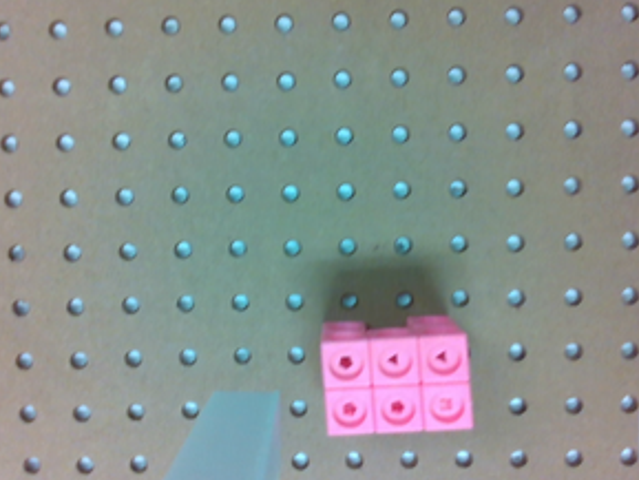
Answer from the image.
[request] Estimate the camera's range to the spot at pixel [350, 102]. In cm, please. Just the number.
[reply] 31
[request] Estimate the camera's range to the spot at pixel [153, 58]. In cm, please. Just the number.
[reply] 31
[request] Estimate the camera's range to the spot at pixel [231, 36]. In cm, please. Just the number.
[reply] 30
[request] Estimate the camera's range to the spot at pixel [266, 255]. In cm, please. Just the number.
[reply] 31
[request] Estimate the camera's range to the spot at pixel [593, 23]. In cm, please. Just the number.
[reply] 30
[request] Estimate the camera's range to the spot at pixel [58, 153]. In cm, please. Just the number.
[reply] 31
